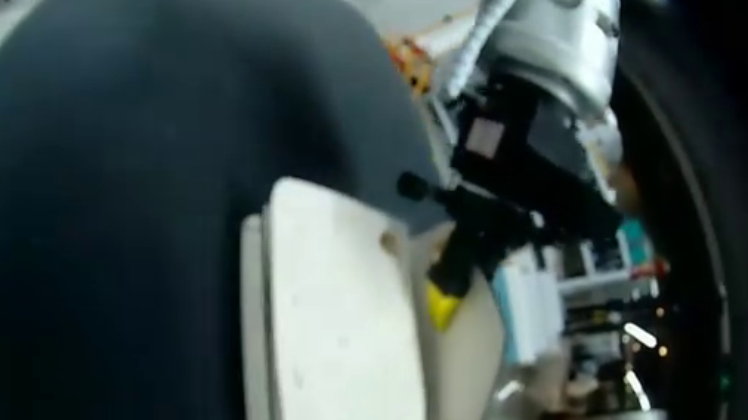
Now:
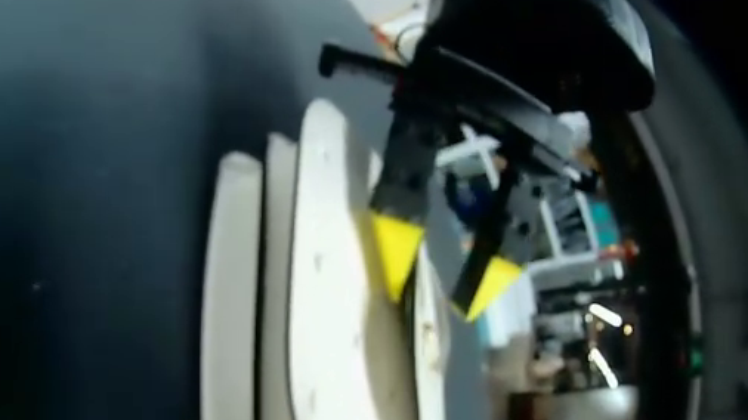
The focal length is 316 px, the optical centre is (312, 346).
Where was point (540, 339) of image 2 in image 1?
[576, 359]
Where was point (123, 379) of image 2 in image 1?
[165, 348]
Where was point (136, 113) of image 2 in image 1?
[176, 171]
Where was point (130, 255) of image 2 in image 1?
[174, 272]
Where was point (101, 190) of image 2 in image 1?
[155, 229]
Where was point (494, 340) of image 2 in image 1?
[522, 357]
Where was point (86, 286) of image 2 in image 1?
[146, 290]
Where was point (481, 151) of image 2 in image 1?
hidden
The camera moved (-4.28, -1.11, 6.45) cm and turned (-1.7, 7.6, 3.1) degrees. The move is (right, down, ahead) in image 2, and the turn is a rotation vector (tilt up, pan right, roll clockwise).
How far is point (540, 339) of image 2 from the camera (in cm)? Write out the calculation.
Same point in image 1: (576, 359)
Lens distortion: too large to triangulate
Depth by eye: about 293.8 cm
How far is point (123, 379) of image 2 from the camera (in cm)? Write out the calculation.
Same point in image 1: (165, 348)
Lens distortion: too large to triangulate
Depth by eye: about 10.4 cm
